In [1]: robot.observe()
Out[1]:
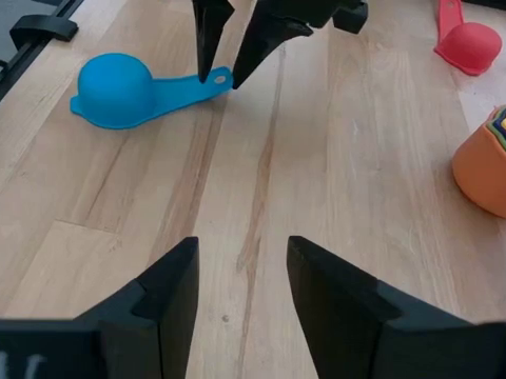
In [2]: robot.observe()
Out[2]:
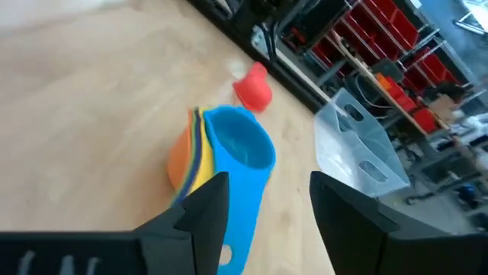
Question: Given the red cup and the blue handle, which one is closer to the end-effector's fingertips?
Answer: the blue handle

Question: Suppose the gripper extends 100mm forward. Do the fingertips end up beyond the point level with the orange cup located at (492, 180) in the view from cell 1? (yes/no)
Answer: no

